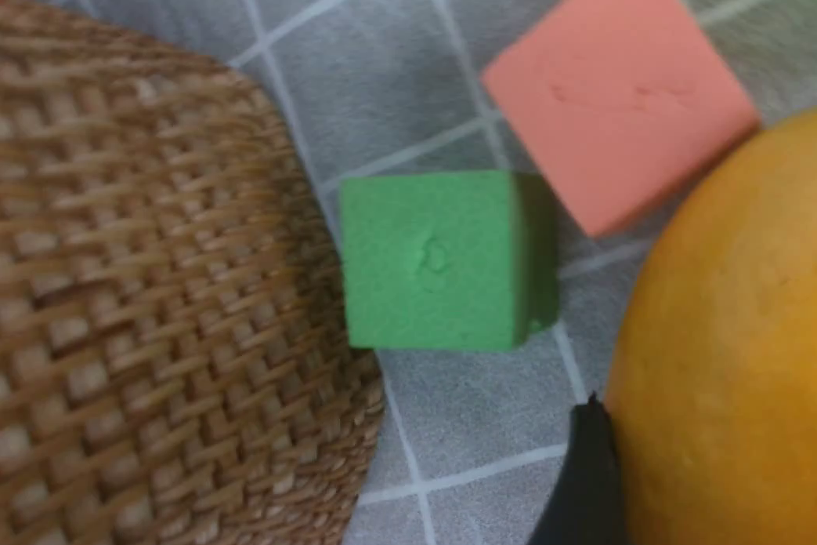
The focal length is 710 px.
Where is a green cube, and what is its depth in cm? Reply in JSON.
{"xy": [436, 258], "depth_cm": 13.5}
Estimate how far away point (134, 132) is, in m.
0.141
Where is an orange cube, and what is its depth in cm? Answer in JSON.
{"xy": [616, 110], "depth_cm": 11.5}
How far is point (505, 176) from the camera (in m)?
0.128
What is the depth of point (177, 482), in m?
0.129
